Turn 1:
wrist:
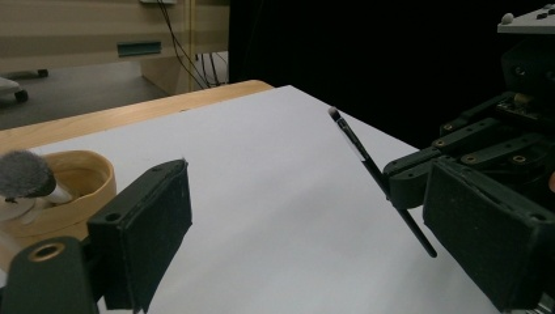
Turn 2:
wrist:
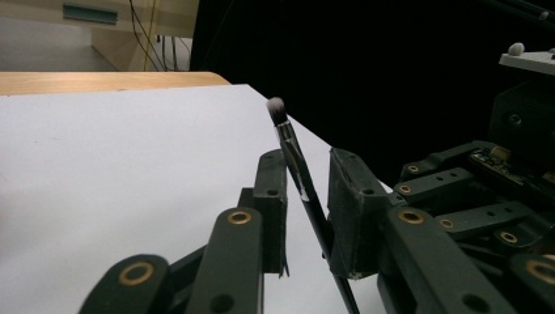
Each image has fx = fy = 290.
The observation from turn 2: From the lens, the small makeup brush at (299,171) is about 87 millimetres away.
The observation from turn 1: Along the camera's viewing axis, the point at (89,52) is 1254 millimetres out.
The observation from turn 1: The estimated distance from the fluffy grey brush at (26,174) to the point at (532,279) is 196 millimetres.
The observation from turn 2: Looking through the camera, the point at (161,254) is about 241 millimetres away.
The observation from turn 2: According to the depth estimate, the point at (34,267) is 197 millimetres from the camera.
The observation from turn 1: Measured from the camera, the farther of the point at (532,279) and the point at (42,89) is the point at (42,89).
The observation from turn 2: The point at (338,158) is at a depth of 101 millimetres.
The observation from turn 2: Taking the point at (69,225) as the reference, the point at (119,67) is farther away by 1473 millimetres.
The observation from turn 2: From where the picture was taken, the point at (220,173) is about 355 millimetres away.
